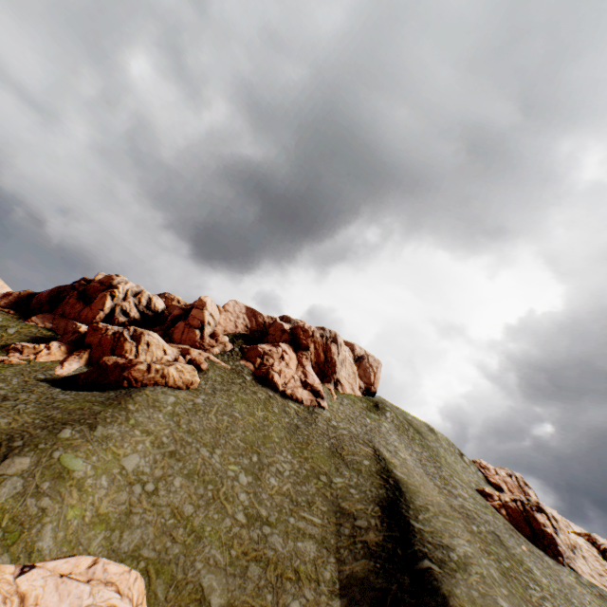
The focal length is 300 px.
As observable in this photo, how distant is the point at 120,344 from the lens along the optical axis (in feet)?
124

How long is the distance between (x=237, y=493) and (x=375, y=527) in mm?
10919

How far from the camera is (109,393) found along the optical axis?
2855 cm

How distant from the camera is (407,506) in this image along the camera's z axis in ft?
85.3

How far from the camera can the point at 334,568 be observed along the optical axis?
20000 mm

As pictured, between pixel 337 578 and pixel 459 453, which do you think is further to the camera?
pixel 459 453

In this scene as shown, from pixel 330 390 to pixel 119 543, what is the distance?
132 feet

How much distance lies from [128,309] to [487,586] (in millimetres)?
53343

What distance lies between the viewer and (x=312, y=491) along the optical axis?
27344 mm

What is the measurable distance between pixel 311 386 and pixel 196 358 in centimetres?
1807

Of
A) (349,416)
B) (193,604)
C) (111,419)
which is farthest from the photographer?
(349,416)

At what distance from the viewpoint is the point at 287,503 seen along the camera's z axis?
25.0 meters

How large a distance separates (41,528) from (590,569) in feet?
195

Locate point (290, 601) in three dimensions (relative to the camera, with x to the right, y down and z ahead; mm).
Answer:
(-717, 16692, 16984)

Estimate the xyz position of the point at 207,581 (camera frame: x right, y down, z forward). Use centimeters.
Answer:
(-531, 1536, 1675)

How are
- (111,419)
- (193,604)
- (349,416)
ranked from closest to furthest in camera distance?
(193,604)
(111,419)
(349,416)

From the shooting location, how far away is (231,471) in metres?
25.7

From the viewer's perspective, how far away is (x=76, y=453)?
19.5 m

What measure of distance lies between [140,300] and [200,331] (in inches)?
498

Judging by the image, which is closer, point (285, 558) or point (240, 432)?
point (285, 558)

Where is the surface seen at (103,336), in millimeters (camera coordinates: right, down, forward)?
(-25100, 4114, 38156)

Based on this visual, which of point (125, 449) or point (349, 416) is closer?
point (125, 449)

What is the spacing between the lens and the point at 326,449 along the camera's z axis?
3566 cm
